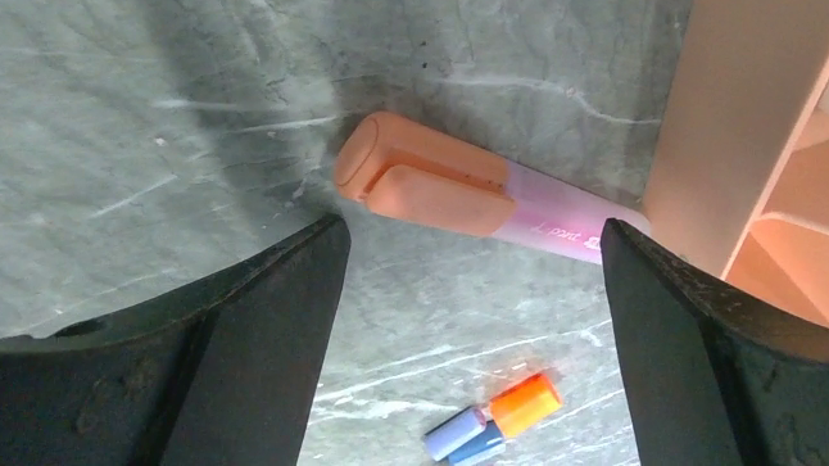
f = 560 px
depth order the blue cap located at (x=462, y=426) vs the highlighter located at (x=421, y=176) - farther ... The blue cap
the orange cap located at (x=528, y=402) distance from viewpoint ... 27 cm
